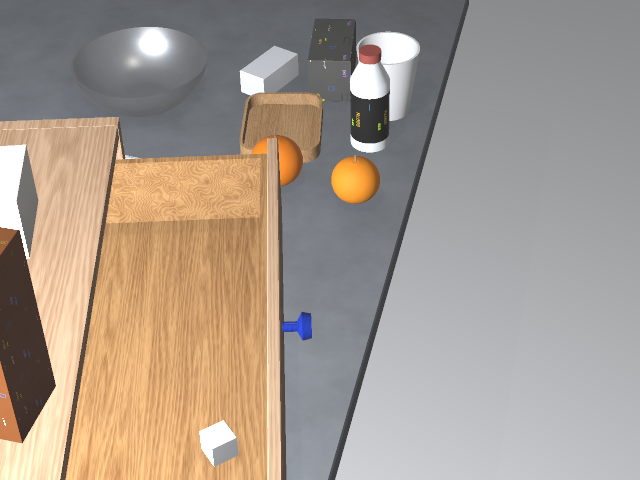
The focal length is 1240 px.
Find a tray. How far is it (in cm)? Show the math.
Position in the image: (284, 120)
Endpoints: (243, 119), (321, 129)
Span in pixels = √((321 - 243)² + (129 - 119)²) = 79 px
True span ≈ 11.5 cm
Depth = focal length · true span / span in pixels = 1240 · 11.5 / 79 = 180.5 cm
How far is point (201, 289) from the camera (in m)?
1.298
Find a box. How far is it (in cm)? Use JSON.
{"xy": [332, 58], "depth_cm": 177.8}
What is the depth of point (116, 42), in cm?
186.4
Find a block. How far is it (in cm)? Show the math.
Position in the image: (219, 443)
Endpoints: (210, 426), (227, 460)
Span in pixels = √((227 - 210)² + (460 - 426)²) = 38 px
True span ≈ 3.5 cm
Depth = focal length · true span / span in pixels = 1240 · 3.5 / 38 = 114.2 cm
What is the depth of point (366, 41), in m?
1.759
